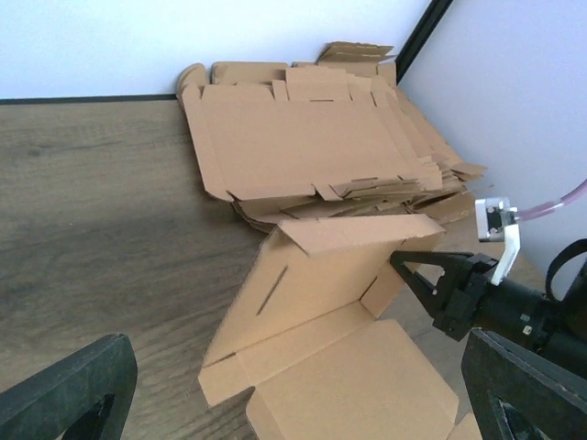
Prompt: What planar nudge makes the fingers point straight at the box @ x=337, y=373 (centimeters)?
Response: 3.5 centimetres right, 18.7 centimetres down.

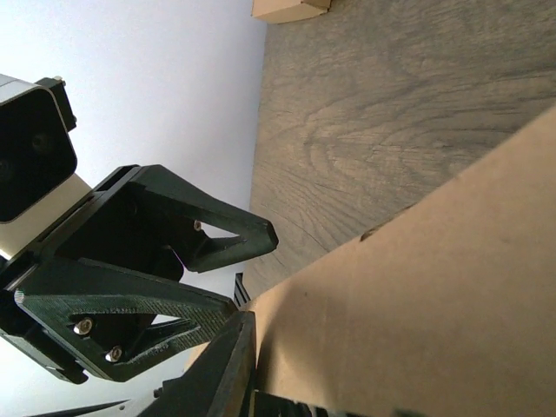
Prompt: What planar nudge makes the fingers point straight at the box @ x=288, y=15 (centimeters)?
Response: 0.8 centimetres right, 11.1 centimetres up.

